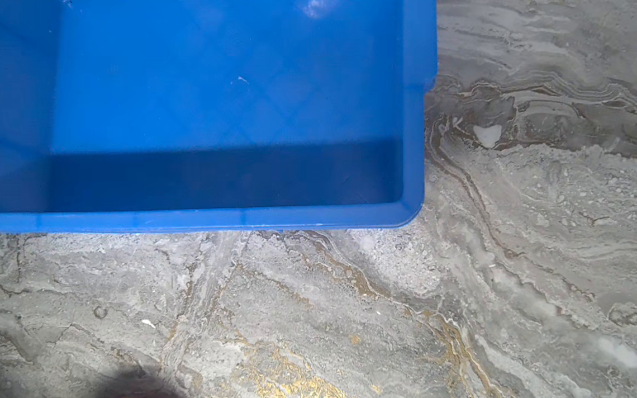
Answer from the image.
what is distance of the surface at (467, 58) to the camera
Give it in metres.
It's about 0.320 metres away.
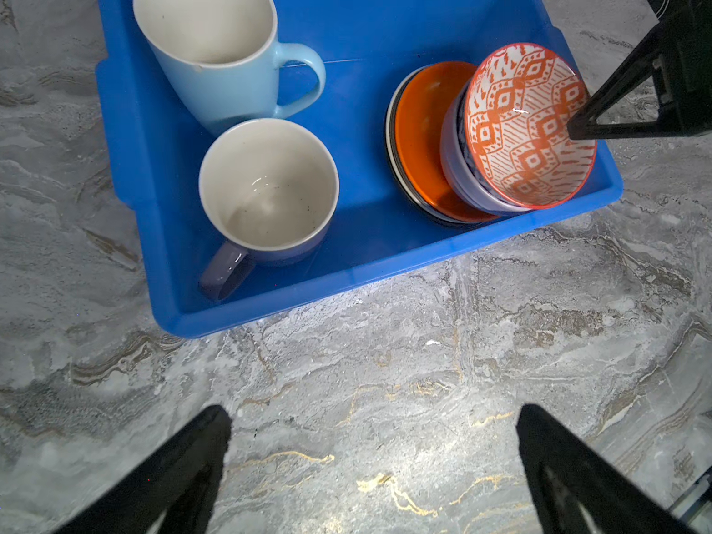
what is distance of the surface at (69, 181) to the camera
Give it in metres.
It's about 0.265 metres away.
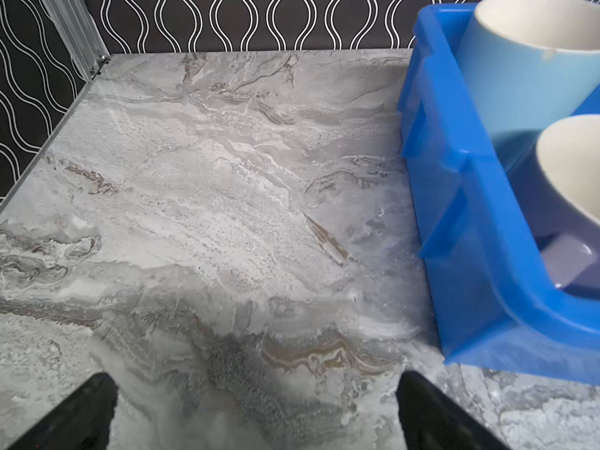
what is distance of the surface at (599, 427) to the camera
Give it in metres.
It's about 0.182 metres away.
